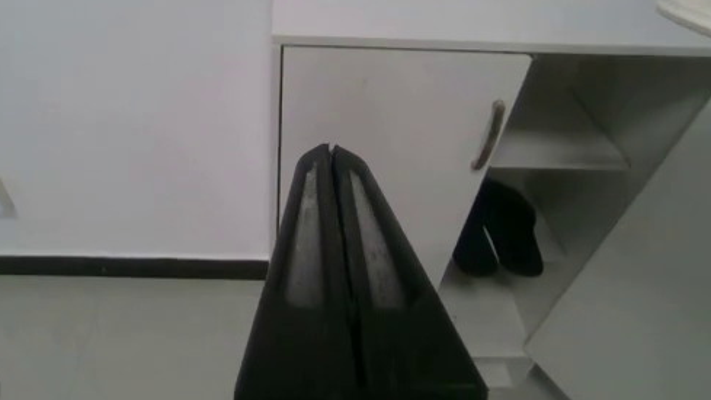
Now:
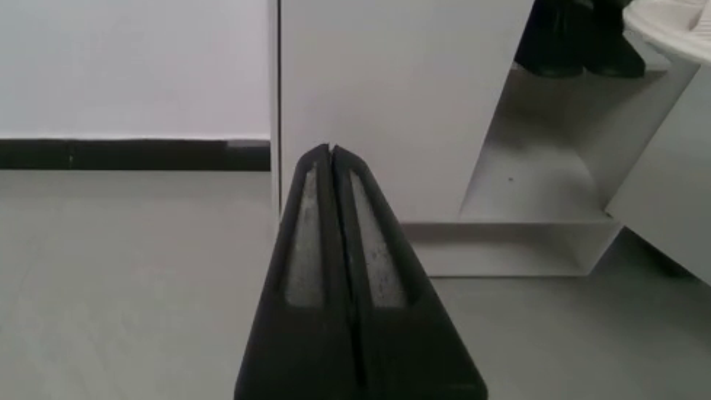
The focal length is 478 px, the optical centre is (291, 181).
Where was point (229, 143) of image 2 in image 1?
[233, 261]
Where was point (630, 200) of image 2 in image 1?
[538, 349]
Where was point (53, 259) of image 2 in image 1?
[93, 364]
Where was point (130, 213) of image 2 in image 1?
[153, 320]
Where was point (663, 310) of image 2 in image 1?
out of view
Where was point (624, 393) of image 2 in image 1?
out of view
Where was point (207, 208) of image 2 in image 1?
[216, 317]
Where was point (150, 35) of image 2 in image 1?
[175, 193]
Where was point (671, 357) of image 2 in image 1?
out of view
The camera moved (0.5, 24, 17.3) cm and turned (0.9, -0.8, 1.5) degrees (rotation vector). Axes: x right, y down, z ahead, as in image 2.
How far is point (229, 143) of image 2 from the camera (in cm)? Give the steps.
Match in image 1: (233, 261)
Lens distortion: small
With the camera's turn undone = (233, 261) rotated by (-0.9, 0.8, -1.5) degrees = (242, 270)
Disparity in y = 270 - 143 = 127 px
Pixels from centre = 270 - 181 = 89 px
Depth = (focal length * move down - pixels from centre * move ahead) / disparity = (478 * 24 - 89 * 17.3) / 127 = (11472 - 1539.7) / 127 = 9932.3 / 127 = 78.2 cm
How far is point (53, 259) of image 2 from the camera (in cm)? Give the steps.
Match in image 1: (93, 364)
Lens distortion: small
With the camera's turn undone = (93, 364) rotated by (-0.9, 0.8, -1.5) degrees = (105, 377)
Disparity in y = 377 - 259 = 118 px
Pixels from centre = 377 - 181 = 196 px
Depth = (focal length * move down - pixels from centre * move ahead) / disparity = (478 * 24 - 196 * 17.3) / 118 = (11472 - 3390.8) / 118 = 8081.2 / 118 = 68.5 cm
